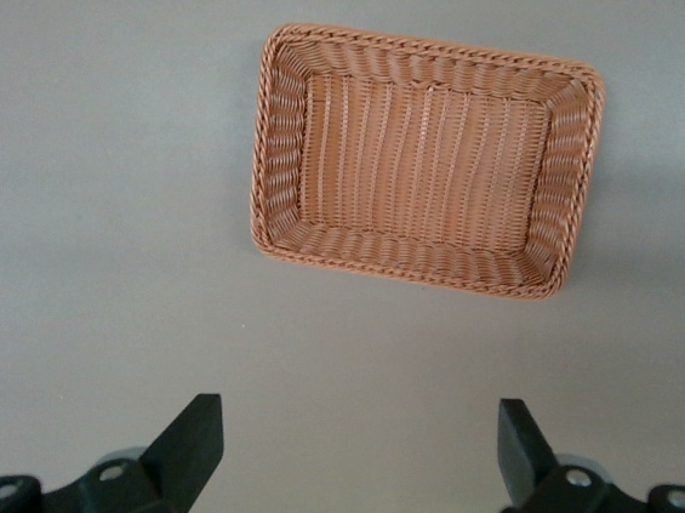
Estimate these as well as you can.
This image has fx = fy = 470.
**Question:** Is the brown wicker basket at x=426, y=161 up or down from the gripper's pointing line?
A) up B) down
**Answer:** A) up

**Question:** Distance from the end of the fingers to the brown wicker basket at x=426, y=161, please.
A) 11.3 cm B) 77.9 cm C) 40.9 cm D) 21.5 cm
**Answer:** C) 40.9 cm

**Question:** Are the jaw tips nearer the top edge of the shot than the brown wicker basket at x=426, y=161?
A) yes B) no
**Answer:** B) no

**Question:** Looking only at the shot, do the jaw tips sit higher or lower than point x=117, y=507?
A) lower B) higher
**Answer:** B) higher

